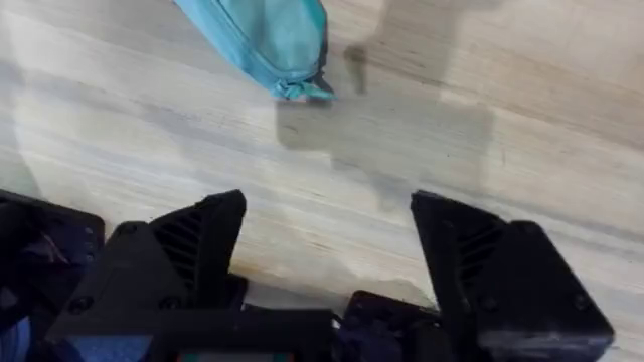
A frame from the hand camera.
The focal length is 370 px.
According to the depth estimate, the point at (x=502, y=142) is 34 centimetres from the camera.
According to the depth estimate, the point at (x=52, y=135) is 37 centimetres from the camera.
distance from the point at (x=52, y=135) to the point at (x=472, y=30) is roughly 41 centimetres
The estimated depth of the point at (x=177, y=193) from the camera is 39 centimetres.
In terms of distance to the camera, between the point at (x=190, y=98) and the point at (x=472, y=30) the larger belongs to the point at (x=190, y=98).
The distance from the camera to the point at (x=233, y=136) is 36 centimetres.
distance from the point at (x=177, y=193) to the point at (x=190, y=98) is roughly 11 centimetres
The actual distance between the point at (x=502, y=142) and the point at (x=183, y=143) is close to 30 centimetres.
